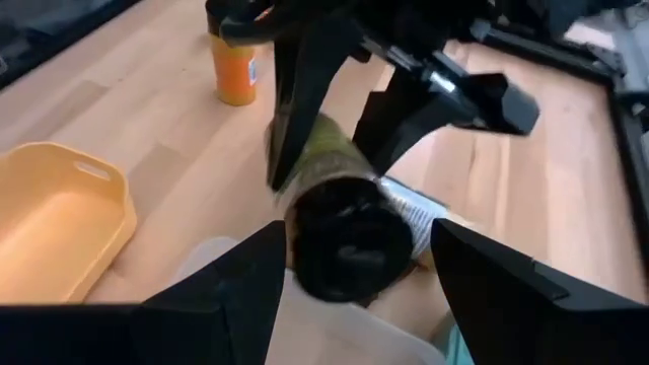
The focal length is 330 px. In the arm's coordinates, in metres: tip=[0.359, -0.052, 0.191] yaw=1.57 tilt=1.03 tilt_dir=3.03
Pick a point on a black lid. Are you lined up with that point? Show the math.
Black lid: at (349, 243)
Going straight down, the gripper lands at: (354, 238)
Offset right in the picture ≈ -0.003 m
Offset up in the picture ≈ -0.003 m
Picture right, in the arm's axes = (cos(yaw), sin(yaw)) = (cos(1.57), sin(1.57)) = (0.001, 1.000)
Picture up, in the arm's axes = (-sin(yaw), cos(yaw)) = (-1.000, 0.001)
Move = offset right × picture right + offset up × picture up = -0.003 × (0.001, 1.000) + (-0.003) × (-1.000, 0.001) = (0.003, -0.003) m
Target = tip + move = (0.359, -0.052) + (0.003, -0.003) = (0.362, -0.055) m
Distance to move = √(0.003² + (-0.003)²) = 0.004 m
Lined up (within 0.02 m)? 0.004 < 0.02, so yes
